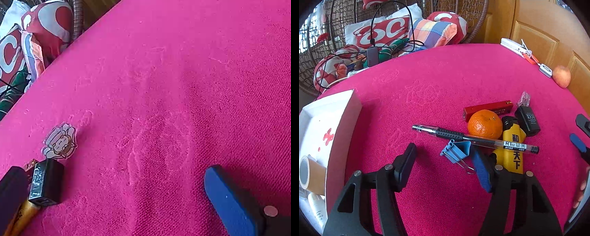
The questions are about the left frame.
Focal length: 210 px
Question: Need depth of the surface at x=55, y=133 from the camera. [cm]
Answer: About 19.9 cm.

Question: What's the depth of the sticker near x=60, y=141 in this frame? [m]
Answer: About 0.199 m.

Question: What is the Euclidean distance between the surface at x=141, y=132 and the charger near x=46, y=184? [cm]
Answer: About 9.8 cm.

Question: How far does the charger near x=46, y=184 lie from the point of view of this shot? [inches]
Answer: About 6.7 in.

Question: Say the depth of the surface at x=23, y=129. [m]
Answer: About 0.318 m.

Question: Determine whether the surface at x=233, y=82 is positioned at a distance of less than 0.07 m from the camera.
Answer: No.

